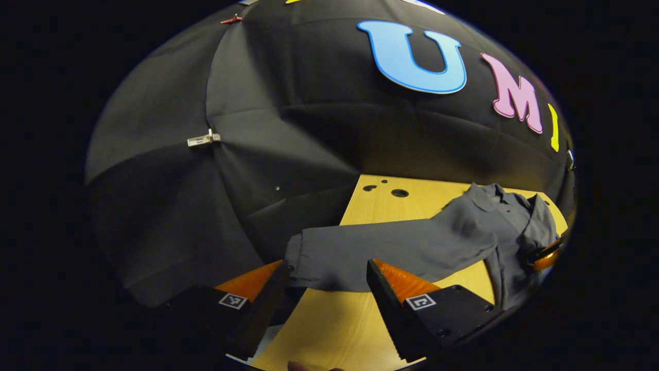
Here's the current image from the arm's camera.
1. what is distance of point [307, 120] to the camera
about 0.484 m
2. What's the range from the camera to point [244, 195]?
about 0.483 m
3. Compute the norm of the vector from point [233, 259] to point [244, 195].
about 0.260 m
